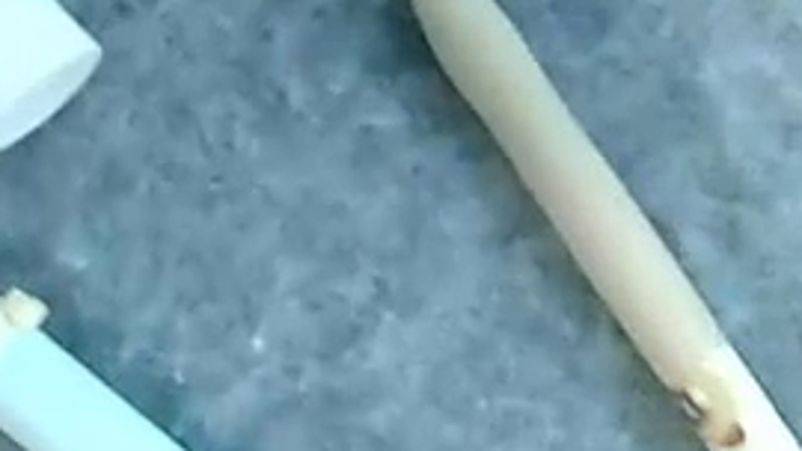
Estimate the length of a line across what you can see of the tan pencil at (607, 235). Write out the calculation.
True size ≈ 1.1 cm
Endpoints: (574, 256), (642, 214)
Apparent size = √((642 - 574)² + (256 - 214)²) = 80 px
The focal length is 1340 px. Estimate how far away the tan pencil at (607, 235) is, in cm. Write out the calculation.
Depth = focal length · true size / apparent size = 1340 · 1.1 / 80 = 18.4 cm
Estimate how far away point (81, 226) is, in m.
0.171
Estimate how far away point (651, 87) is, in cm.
18.6
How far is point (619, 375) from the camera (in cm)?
18.4
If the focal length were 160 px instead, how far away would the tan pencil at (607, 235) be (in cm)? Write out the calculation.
Depth = focal length · true size / apparent size = 160 · 1.1 / 80 = 2.2 cm
